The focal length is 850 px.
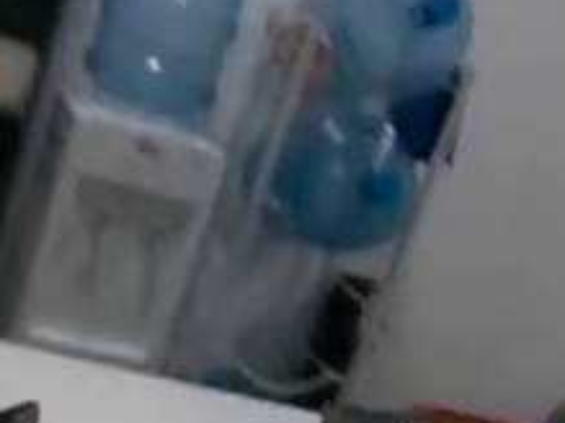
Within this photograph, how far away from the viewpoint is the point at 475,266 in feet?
7.36

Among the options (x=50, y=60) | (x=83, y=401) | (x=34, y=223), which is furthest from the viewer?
(x=50, y=60)

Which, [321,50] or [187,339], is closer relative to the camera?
[321,50]

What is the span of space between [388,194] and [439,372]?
0.89m

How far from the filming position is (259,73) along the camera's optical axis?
71.84 inches

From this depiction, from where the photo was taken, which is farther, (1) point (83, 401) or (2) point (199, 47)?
(2) point (199, 47)

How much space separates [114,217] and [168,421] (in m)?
0.93

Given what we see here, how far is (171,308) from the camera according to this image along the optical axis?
1.61m

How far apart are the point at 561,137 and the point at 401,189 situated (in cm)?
82.1

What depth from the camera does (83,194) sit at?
1.47 metres

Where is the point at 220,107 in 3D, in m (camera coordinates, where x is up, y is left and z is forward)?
(0.230, 0.144, 1.895)

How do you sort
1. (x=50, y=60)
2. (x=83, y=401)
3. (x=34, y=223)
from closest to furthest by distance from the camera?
1. (x=83, y=401)
2. (x=34, y=223)
3. (x=50, y=60)

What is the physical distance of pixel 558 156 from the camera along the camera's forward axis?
2.23 metres

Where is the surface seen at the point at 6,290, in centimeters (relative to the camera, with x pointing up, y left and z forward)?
(-15.2, 53.5, 158.4)

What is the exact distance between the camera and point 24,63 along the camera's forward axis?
148.3 cm

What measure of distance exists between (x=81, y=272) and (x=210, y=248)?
0.48 meters

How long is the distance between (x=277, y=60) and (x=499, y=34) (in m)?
0.66

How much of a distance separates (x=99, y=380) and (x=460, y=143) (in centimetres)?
162.3

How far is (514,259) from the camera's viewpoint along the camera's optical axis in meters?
2.27

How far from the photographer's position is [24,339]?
4.962 ft

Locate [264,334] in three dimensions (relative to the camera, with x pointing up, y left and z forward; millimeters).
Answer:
(-297, 52, 2084)

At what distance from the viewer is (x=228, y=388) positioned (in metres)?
1.78
